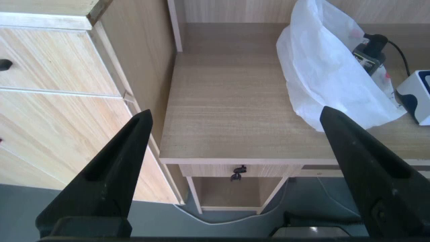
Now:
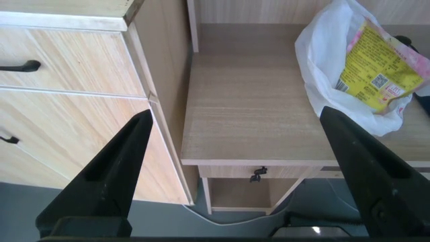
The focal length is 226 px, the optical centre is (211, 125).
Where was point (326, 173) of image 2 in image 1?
[308, 172]
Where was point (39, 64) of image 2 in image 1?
[11, 63]
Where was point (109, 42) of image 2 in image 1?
[76, 41]
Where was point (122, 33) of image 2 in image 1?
[88, 32]
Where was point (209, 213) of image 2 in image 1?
[200, 212]
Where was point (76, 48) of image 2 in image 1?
[44, 46]
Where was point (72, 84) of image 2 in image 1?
[47, 83]
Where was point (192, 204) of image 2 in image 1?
[182, 203]
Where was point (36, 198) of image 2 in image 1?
[27, 199]
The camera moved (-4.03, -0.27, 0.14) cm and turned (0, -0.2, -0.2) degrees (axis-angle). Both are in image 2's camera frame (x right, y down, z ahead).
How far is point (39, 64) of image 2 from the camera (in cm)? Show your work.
Match in image 1: (11, 63)
Lens distortion: small
With the camera's turn undone = (11, 63) rotated by (0, 0.2, 0.2) degrees = (13, 62)
Parallax in x = 13 - 39 = -26 px
Pixels from centre = 13 - 211 = -198 px
Depth = (focal length * move right - pixels from centre * move ahead) / parallax = (226 * (-4.03) - (-198) * 0.14) / (-26) = (-910.78 - (-27.72)) / (-26) = -883.06 / (-26) = 34.0 cm
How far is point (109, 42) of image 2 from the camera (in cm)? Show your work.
Match in image 1: (76, 41)
Lens distortion: small
With the camera's turn undone = (76, 41) rotated by (0, 0.2, 0.2) degrees = (77, 41)
Parallax in x = 77 - 109 = -32 px
Pixels from centre = 77 - 211 = -134 px
Depth = (focal length * move right - pixels from centre * move ahead) / parallax = (226 * (-4.03) - (-134) * 0.14) / (-32) = (-910.78 - (-18.76)) / (-32) = -892.02 / (-32) = 27.9 cm
